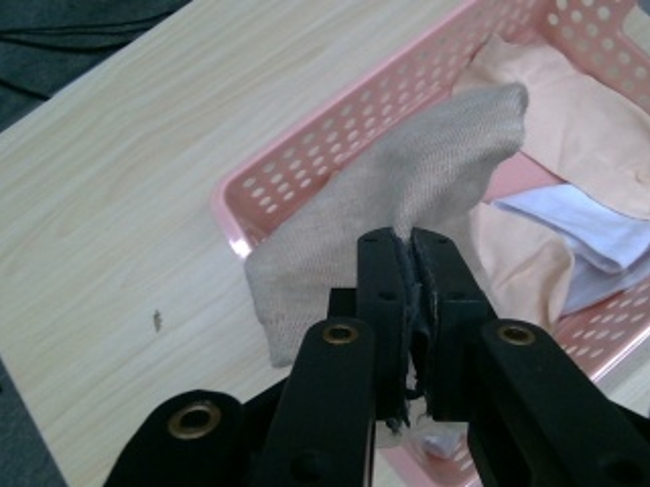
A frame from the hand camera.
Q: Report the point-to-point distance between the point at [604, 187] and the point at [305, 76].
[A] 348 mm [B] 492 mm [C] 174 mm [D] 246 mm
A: D
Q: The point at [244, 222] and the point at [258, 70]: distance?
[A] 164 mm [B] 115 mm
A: A
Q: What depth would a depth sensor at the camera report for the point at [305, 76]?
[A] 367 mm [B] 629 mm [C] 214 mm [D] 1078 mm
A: A
